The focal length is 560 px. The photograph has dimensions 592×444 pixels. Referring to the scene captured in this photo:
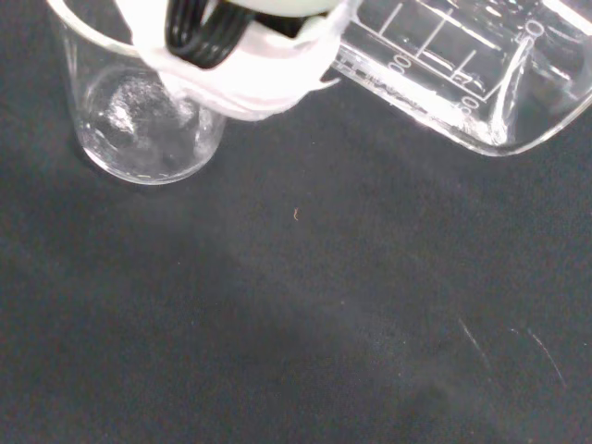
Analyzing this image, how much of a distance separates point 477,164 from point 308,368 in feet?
0.471

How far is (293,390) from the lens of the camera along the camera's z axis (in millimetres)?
235

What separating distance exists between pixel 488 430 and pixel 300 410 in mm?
87

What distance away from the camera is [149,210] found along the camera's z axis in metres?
0.244

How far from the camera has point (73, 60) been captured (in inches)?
7.19

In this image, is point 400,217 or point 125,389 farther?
point 400,217

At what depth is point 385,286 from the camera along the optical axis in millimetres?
262

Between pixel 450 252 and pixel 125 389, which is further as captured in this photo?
pixel 450 252

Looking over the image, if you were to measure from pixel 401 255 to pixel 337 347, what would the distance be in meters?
0.056

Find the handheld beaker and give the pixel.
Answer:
[462,75]

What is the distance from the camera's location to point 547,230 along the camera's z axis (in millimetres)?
298

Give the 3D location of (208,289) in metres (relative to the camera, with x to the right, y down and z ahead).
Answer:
(-0.038, 0.029, 0.239)

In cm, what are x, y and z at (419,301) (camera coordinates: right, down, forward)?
(5.6, 3.7, 26.5)

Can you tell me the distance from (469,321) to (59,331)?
0.588 feet

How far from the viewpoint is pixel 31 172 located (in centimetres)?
23.6

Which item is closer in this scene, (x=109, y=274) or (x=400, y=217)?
(x=109, y=274)

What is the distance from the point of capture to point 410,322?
0.852ft

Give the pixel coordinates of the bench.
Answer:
(153, 245)

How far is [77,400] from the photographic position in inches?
8.35
